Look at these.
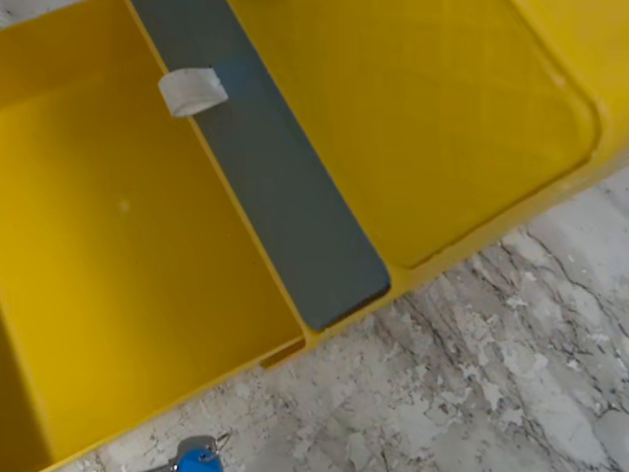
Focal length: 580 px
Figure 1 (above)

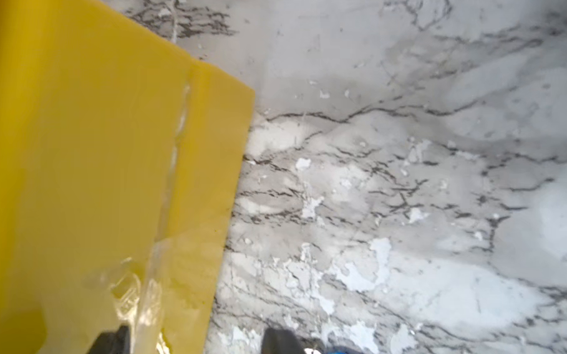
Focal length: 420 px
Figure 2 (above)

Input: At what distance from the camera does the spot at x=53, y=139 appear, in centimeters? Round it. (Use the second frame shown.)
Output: 7
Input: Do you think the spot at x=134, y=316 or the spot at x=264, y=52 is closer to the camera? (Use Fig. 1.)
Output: spot at x=264, y=52
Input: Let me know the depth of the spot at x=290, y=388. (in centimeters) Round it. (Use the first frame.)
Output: 31
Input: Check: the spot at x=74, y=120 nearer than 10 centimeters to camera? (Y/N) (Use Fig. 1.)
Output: N.
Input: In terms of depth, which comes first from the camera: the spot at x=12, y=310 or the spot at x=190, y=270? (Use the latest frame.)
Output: spot at x=12, y=310
